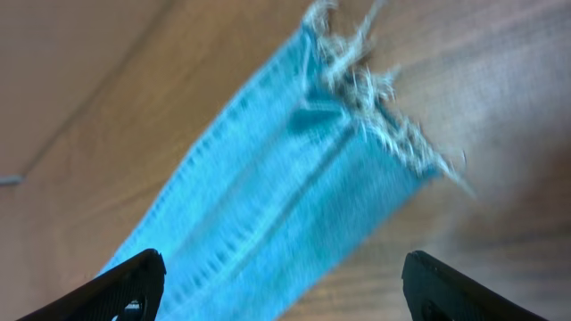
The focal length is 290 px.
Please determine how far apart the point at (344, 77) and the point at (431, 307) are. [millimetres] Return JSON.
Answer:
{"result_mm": 131}
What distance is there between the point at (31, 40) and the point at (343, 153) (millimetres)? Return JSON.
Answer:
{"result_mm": 311}
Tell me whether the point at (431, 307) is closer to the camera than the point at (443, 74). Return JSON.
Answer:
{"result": true}
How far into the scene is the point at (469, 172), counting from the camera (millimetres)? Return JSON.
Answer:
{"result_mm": 141}
